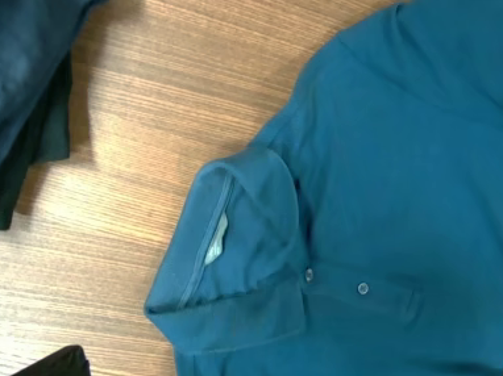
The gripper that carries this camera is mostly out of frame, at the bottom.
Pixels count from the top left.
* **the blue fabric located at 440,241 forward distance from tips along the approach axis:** 0.320 m
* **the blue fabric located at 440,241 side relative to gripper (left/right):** Right
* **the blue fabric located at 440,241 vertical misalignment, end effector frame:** 0.148 m down
